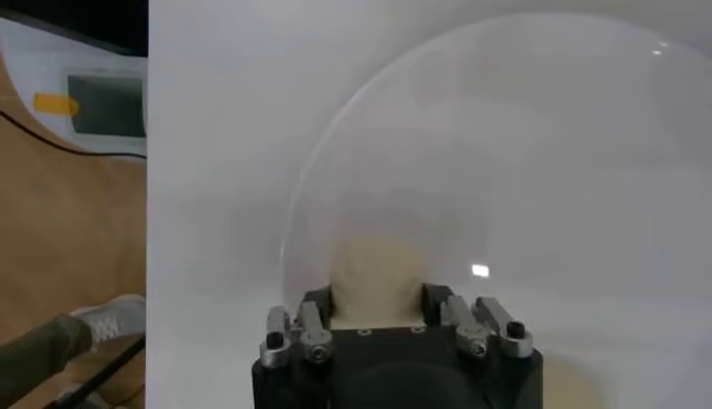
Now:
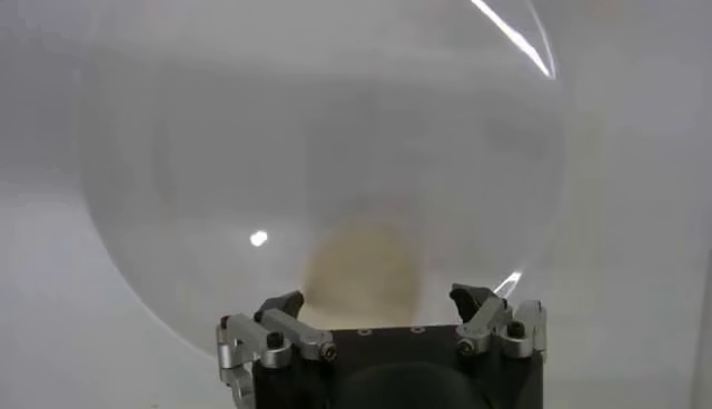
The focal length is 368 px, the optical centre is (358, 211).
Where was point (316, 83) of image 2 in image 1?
[490, 219]
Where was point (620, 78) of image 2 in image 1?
out of view
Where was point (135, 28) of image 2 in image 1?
[325, 181]
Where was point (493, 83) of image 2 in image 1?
[695, 211]
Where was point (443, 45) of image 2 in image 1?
[632, 171]
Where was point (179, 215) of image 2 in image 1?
hidden
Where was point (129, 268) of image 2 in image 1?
hidden
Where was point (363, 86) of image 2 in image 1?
[539, 219]
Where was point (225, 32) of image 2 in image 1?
[403, 176]
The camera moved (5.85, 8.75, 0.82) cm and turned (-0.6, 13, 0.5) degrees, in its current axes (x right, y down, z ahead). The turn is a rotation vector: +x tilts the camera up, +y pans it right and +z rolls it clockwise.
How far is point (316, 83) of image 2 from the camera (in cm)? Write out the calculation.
Match in image 1: (490, 219)
Lens distortion: small
Corrected for the turn = (490, 219) rotated by (0.6, -13, -0.5) degrees = (401, 214)
Parallax in y = 214 - 83 = 131 px
Pixels from centre = 214 - 211 = 3 px
Depth = (focal length · move down - pixels from centre · move ahead) / parallax = (368 · 8.75 - 3 · 0.82) / 131 = (3220 - 2.46) / 131 = 3217.54 / 131 = 24.6 cm
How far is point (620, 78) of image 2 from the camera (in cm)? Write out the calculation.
Match in image 1: out of view, so can't triangulate
Depth ≈ 29.2 cm
